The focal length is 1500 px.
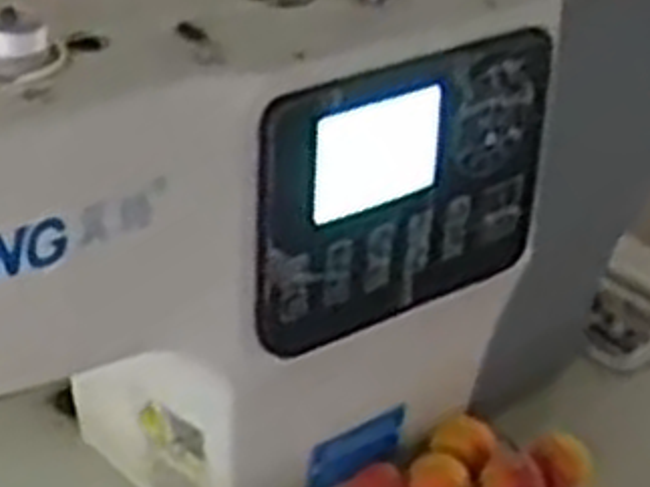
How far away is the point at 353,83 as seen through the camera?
0.534 meters

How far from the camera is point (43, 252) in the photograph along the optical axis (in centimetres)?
46.5

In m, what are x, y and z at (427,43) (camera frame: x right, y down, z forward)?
(0.036, -0.072, 0.546)

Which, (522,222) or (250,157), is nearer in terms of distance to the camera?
(250,157)

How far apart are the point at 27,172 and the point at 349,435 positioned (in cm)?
21.7

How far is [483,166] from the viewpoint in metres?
0.589

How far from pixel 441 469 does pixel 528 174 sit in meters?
0.133

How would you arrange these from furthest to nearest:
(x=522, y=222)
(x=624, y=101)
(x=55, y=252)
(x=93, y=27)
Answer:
(x=624, y=101) → (x=522, y=222) → (x=93, y=27) → (x=55, y=252)

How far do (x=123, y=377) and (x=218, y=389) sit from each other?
0.202ft

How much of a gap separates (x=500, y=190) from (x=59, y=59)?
19.4 cm

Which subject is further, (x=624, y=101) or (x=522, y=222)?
(x=624, y=101)

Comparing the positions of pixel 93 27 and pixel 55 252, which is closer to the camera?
pixel 55 252

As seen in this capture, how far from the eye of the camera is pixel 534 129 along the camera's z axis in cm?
59.8

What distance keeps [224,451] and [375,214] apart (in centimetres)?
11.0

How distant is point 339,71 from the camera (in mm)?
523

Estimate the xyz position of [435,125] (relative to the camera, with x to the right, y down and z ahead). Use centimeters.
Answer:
(4.0, -4.3, 56.1)

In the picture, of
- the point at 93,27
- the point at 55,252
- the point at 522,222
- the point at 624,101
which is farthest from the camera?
the point at 624,101

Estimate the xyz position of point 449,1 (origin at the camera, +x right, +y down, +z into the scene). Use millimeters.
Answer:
(45, -89, 560)

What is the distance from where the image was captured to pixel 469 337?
0.648 meters

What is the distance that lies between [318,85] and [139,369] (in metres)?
0.145

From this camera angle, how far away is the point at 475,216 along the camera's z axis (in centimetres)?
59.9

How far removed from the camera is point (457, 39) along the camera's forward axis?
554 millimetres

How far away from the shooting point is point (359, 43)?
1.762 ft
